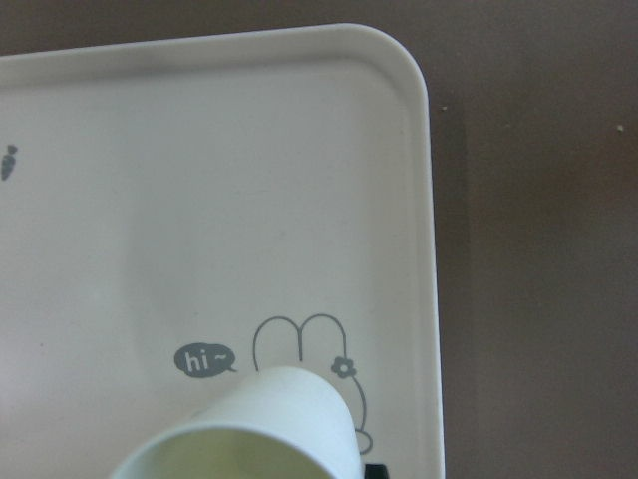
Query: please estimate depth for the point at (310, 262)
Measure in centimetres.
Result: 20.4 centimetres
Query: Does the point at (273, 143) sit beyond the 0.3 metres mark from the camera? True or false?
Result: false
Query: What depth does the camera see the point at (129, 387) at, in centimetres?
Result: 21.4 centimetres
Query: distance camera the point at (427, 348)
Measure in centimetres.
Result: 19.8 centimetres
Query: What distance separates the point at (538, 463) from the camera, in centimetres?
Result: 19.8 centimetres
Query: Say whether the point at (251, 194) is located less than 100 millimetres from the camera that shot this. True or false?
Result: false
